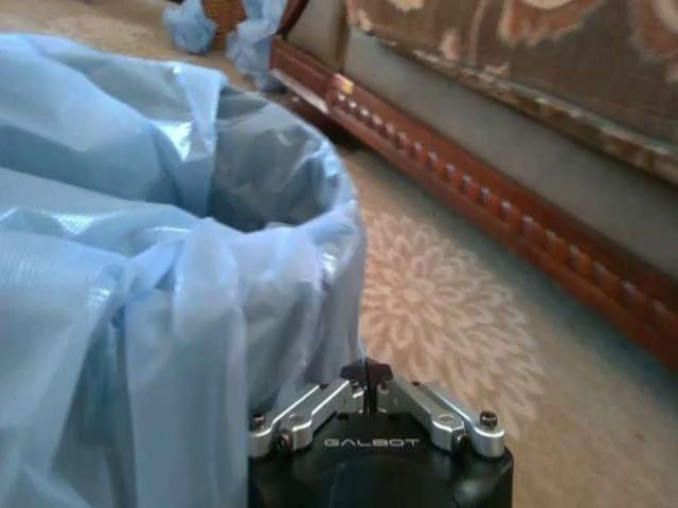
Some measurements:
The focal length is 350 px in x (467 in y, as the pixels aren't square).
Checking: how far is the spot at (161, 107) from the spot at (84, 34)?
Options: 10.5 inches | 22.3 inches | 47.1 inches
47.1 inches
checking depth order, the spot at (412, 203) or the spot at (161, 107) nearer the camera?
Options: the spot at (161, 107) | the spot at (412, 203)
the spot at (161, 107)
i need the depth for the spot at (566, 198)
Options: 5.1 inches | 8.3 inches | 21.5 inches | 13.3 inches
21.5 inches
Need to know the nearer one: the spot at (655, 192) or the spot at (84, 34).
Options: the spot at (84, 34) | the spot at (655, 192)
the spot at (655, 192)
